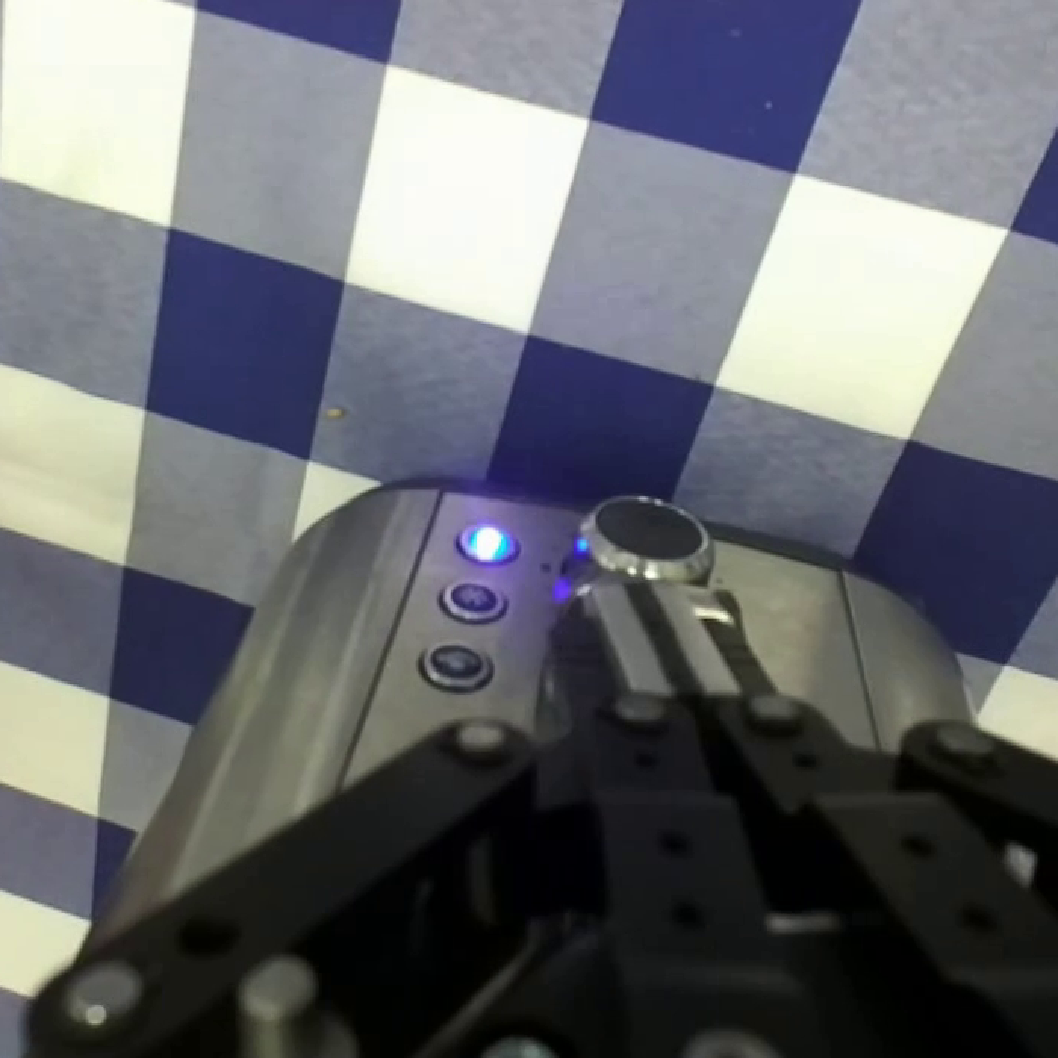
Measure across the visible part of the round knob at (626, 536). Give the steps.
Actual size ≈ 2.4 cm
Opposite edges: (580, 532), (712, 544)
Size in pixels = √((712 − 580)² + (544 − 532)²) = 133 px
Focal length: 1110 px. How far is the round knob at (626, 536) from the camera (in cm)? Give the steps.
Distance from the camera = focal length × actual size ÷ size in pixels = 1110 × 2.4 ÷ 133 = 20.0 cm
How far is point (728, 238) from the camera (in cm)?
21.9
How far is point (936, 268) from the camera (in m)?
0.213
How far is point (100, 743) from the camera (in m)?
0.309
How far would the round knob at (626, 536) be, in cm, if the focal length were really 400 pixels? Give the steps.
Distance from the camera = focal length × actual size ÷ size in pixels = 400 × 2.4 ÷ 133 = 7.2 cm
